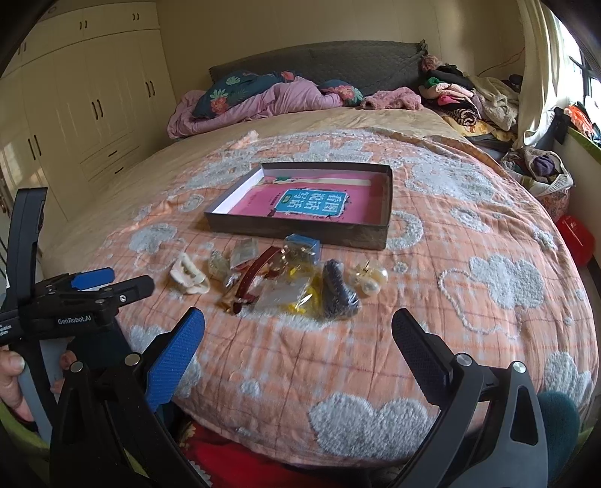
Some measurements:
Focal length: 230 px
Can you tell me whether the surface at column 151, row 141 or the surface at column 341, row 220 is closer to the camera?
A. the surface at column 341, row 220
B. the surface at column 151, row 141
A
Depth check: is the surface at column 391, row 358 in front of the surface at column 376, row 319 from the camera's point of view?
A. Yes
B. No
A
Check if the surface at column 258, row 176 is closer to camera than the surface at column 332, row 372.
A. Yes
B. No
B
how far away is the surface at column 468, row 113 from the camera in this shot
A. 32 centimeters
B. 18 centimeters
C. 58 centimeters
D. 105 centimeters
D
